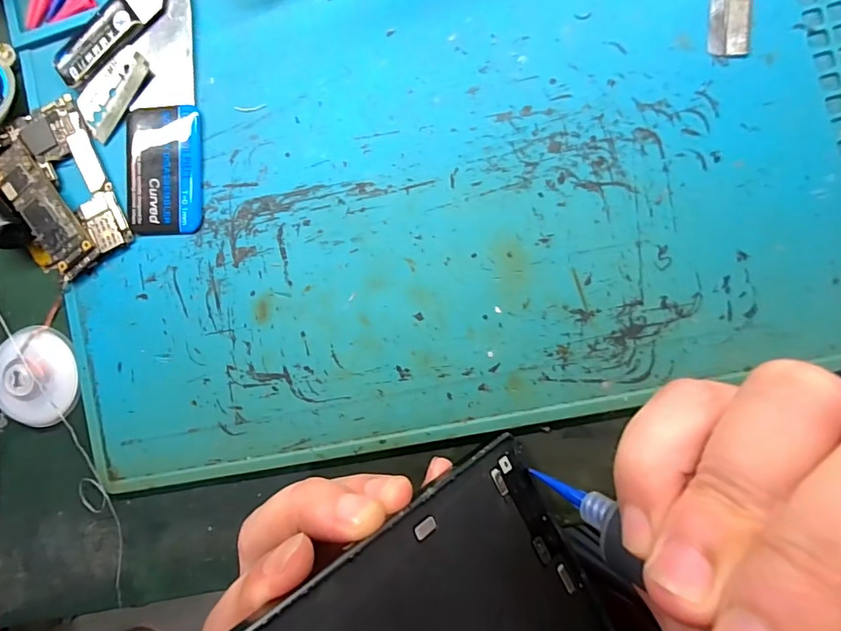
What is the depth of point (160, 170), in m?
0.20
